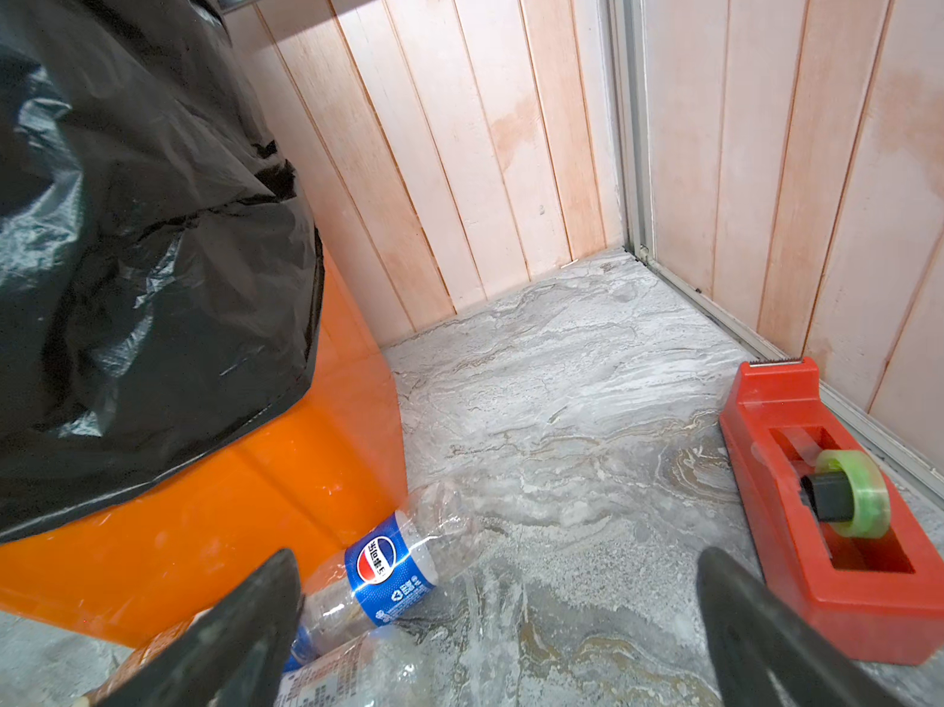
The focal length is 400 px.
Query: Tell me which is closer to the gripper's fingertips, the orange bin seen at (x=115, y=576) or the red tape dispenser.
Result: The red tape dispenser.
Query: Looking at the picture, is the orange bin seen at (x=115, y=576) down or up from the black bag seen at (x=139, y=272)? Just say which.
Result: Down.
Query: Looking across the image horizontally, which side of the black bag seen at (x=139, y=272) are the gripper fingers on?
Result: Right.
